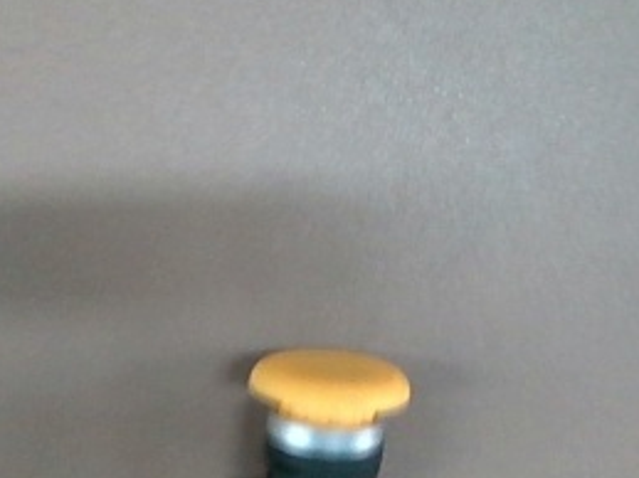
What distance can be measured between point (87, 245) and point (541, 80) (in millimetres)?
123

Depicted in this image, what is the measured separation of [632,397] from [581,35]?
0.095m

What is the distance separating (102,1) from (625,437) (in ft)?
0.586

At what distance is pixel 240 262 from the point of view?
0.251m

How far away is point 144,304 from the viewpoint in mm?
249

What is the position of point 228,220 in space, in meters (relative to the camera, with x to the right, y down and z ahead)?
(-0.024, -0.004, 0.250)

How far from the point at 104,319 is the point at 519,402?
11.3 cm

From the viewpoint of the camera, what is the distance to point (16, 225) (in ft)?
0.805

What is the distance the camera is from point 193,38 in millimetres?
246

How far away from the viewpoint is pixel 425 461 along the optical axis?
258 mm

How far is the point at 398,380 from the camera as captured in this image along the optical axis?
0.797 ft

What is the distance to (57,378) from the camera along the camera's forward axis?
0.249 metres

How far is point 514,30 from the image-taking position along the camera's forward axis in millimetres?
252

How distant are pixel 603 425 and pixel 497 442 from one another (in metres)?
0.029

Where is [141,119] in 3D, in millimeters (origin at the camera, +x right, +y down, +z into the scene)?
(-46, -30, 246)

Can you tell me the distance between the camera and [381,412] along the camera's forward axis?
236 mm

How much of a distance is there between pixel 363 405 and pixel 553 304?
0.061m

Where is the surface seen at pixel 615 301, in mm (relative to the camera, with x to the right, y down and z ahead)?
(77, 17, 259)
